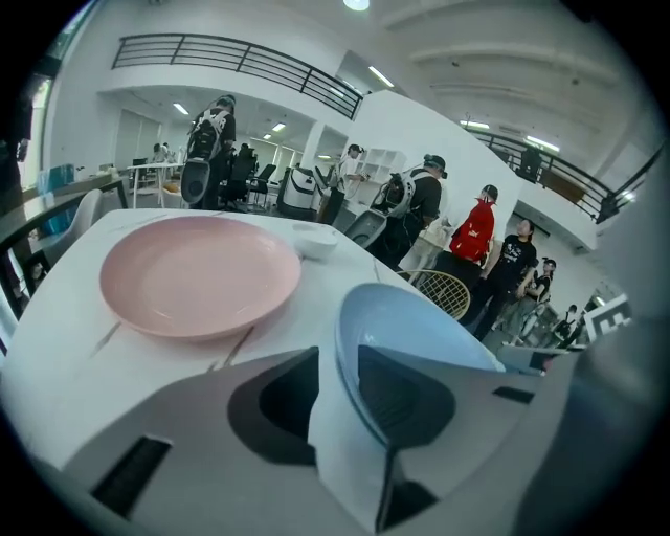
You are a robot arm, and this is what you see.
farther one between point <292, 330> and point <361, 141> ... point <361, 141>
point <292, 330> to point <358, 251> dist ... 35.0 centimeters
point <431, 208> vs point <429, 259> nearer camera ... point <431, 208>
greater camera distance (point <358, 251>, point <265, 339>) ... point <358, 251>
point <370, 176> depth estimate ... 270.7 centimeters
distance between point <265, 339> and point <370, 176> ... 324.1 centimeters
